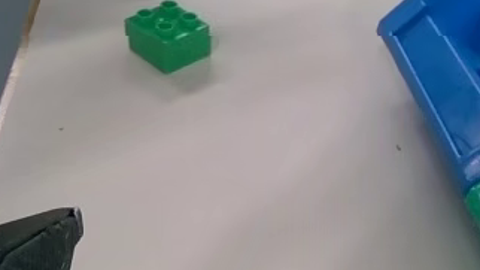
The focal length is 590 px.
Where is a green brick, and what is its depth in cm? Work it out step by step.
Location: (169, 35)
Edges: (132, 50), (206, 23)
Span in the image = sqrt((206 - 132)^2 + (50 - 23)^2) = 79 px
Real span ≈ 4.1 cm
Distance = focal length * real span / span in the image = 590 * 4.1 / 79 = 30.6 cm
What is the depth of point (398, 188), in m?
0.250
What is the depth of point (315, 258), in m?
0.221
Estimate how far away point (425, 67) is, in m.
0.257
